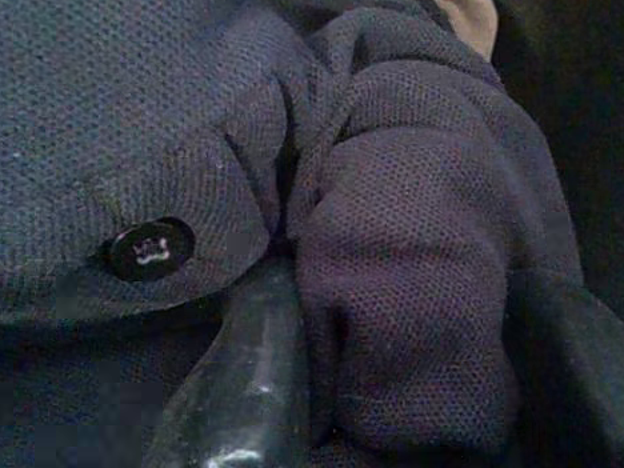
1. Planning a pinch grasp on the black button: how wide is it? Give it in cm. Round it.
About 1 centimetre.
2. The dark navy garment — depth? Give it in cm. Round it.
About 7 centimetres.
3. For this image, determine the depth of the black button. Give it in cm. Round it.
About 7 centimetres.
